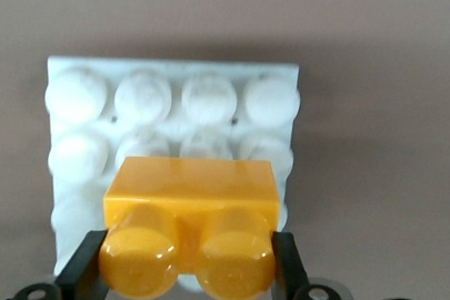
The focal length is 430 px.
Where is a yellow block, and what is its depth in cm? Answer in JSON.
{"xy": [187, 216], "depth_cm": 15.2}
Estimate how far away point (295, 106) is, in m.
0.22
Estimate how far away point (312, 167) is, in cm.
25.2
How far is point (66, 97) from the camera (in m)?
0.21
